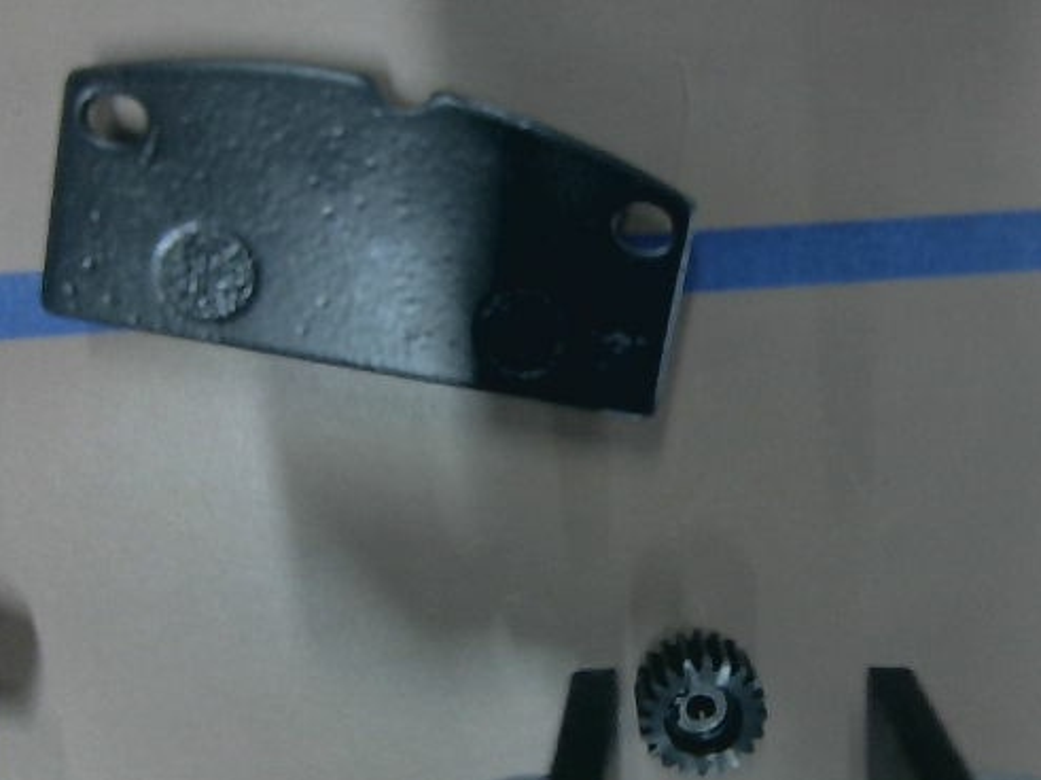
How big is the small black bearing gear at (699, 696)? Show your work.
Real size ≈ 2.3 cm
Edge pixels: (689, 634), (711, 770)
Size in the image = √((711 − 689)² + (770 − 634)²) = 138 px
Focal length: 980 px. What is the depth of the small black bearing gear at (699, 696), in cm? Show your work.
Distance from the camera = focal length × real size / size in the image = 980 × 2.3 / 138 = 16.3 cm
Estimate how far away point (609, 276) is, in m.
0.148
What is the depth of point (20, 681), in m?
0.160
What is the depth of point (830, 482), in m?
0.170
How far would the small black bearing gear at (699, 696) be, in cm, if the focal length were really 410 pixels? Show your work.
Distance from the camera = focal length × real size / size in the image = 410 × 2.3 / 138 = 6.8 cm
